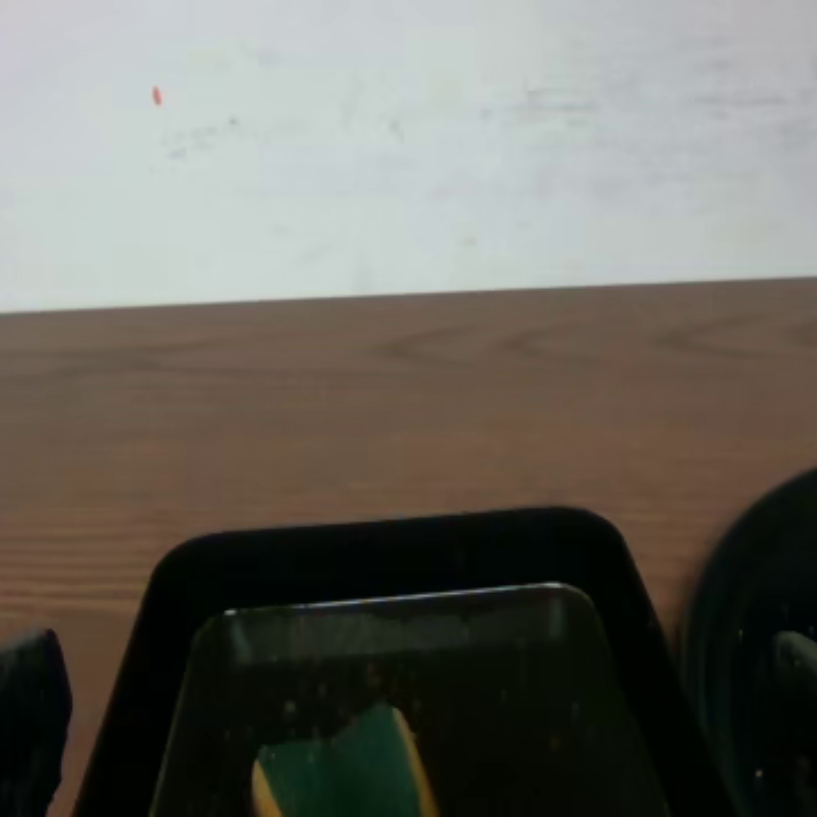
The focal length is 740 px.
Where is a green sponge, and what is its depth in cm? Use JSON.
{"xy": [346, 775], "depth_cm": 22.1}
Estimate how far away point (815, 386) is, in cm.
45.6
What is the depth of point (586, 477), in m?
0.394
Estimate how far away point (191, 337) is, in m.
0.570
